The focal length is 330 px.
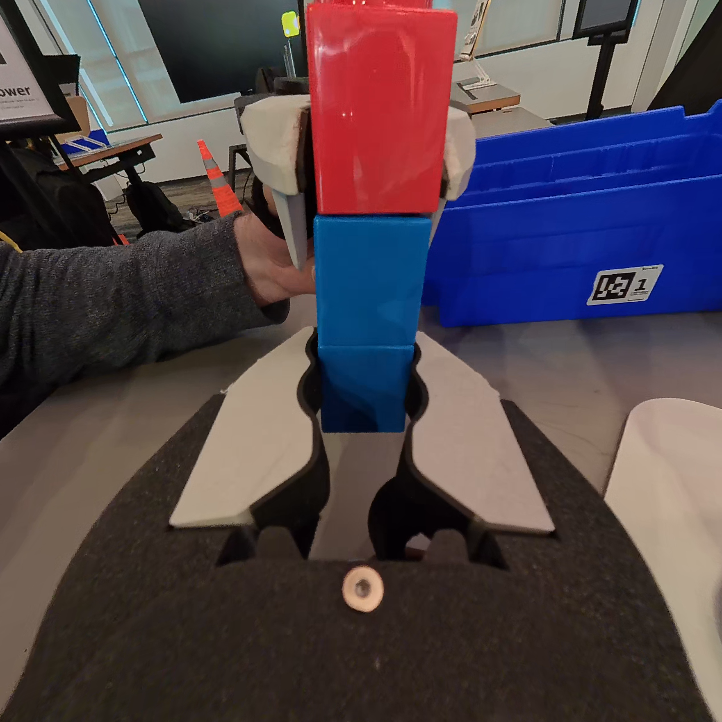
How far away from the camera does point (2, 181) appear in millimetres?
1089

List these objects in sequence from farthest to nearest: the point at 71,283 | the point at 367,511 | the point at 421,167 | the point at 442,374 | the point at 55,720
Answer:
the point at 71,283, the point at 367,511, the point at 442,374, the point at 421,167, the point at 55,720

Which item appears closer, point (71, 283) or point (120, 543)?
point (120, 543)

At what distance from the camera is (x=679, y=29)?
319.7cm

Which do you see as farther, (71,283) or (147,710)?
(71,283)

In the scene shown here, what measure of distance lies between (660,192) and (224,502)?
0.873 ft

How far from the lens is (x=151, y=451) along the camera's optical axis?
235 mm

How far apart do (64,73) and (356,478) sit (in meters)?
2.968

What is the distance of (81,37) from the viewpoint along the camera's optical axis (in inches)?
159.50

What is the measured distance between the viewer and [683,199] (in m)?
0.192

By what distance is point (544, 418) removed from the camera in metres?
0.205

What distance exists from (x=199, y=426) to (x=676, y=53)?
5510mm

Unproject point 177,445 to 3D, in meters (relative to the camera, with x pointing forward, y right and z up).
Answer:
(0.076, -0.042, -0.020)

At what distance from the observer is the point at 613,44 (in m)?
1.238

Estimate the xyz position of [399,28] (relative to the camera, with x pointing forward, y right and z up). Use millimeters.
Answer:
(64, 8, 65)

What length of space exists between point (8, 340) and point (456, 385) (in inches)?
13.53

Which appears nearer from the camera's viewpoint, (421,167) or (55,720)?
(55,720)

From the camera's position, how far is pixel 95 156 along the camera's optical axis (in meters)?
2.077

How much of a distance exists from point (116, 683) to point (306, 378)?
2.71 inches

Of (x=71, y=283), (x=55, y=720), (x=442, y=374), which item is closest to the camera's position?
(x=55, y=720)

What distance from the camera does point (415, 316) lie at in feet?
0.334

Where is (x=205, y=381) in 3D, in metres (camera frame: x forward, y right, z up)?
(0.282, -0.132, -0.018)

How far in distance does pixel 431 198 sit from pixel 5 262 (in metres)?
0.337
